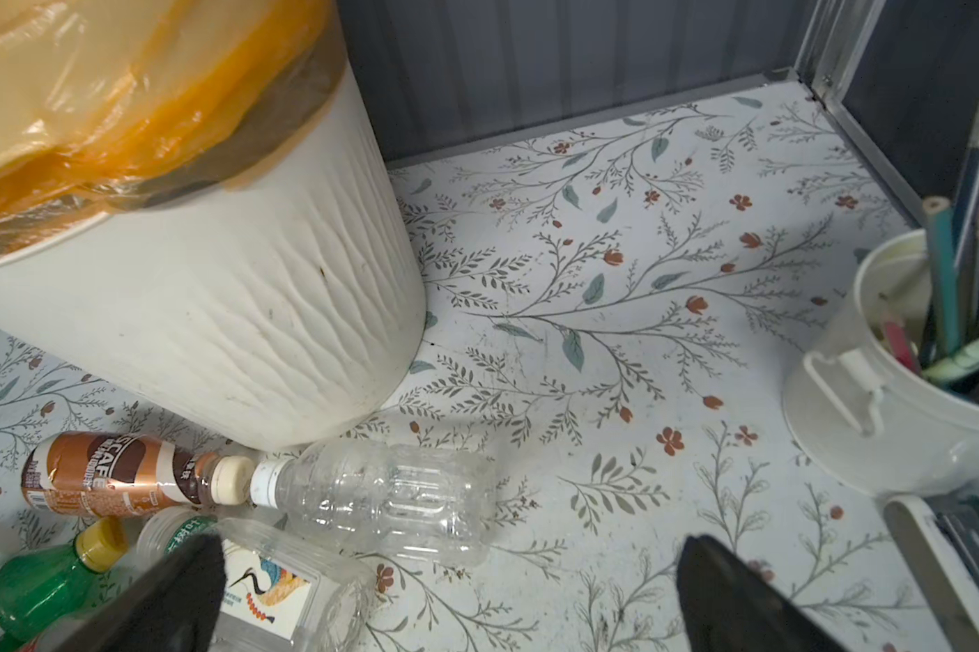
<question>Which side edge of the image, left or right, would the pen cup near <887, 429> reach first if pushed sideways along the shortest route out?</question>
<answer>right</answer>
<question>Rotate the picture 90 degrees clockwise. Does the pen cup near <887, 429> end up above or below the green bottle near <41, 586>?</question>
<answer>below</answer>
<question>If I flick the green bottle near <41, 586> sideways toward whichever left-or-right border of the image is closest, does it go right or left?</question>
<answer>left</answer>
